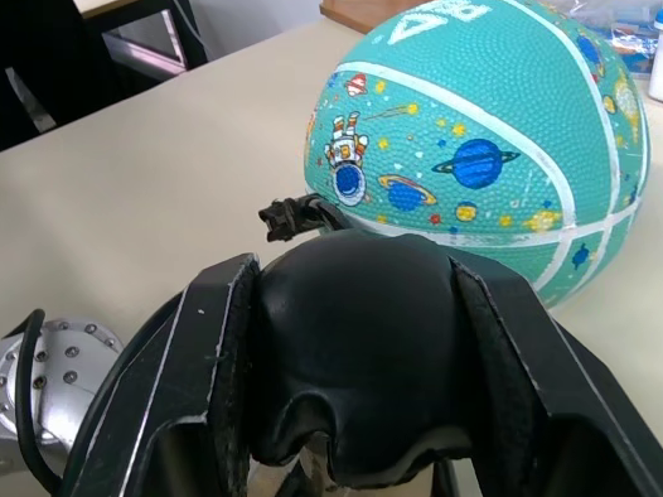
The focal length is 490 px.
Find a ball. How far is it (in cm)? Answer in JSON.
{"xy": [480, 128], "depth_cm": 19.2}
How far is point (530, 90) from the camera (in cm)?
18.9
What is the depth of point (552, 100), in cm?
18.8
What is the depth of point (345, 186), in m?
0.226
